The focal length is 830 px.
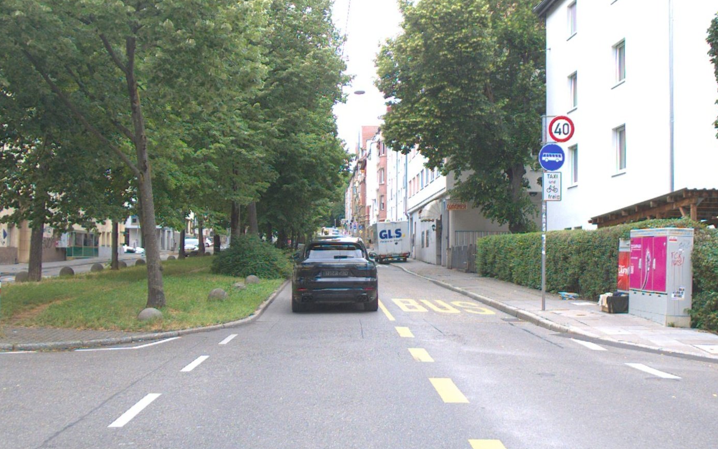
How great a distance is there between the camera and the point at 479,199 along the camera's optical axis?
3966 cm

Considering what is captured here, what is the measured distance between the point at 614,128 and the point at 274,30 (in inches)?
695

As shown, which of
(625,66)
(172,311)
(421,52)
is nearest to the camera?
(172,311)

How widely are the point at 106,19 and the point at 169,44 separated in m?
1.03

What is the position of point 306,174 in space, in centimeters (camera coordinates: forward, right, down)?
(4974, -312, -286)

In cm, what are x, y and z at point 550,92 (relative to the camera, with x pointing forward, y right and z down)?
(3607, 832, -548)

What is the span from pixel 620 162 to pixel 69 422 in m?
24.9

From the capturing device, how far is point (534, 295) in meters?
23.6

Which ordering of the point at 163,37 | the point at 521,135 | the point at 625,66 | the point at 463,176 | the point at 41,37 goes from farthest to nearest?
the point at 463,176, the point at 521,135, the point at 625,66, the point at 41,37, the point at 163,37

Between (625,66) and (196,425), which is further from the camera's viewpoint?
(625,66)

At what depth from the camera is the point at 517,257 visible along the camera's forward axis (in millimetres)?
29265

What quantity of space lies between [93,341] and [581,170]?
74.9 ft

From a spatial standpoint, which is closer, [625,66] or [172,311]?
[172,311]

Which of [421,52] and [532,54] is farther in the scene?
[532,54]

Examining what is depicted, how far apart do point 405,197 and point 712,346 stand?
62.8 m

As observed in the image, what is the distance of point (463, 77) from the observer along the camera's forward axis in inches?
1457

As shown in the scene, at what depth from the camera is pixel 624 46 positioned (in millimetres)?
28206

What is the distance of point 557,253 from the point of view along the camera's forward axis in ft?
78.7

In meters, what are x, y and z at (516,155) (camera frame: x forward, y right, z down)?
(39.08, 7.44, -3.11)

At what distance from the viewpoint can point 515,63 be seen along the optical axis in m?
41.6

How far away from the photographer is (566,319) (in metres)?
16.9

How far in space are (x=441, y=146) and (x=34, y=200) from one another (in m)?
22.0

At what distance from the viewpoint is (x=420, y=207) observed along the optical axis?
194 feet
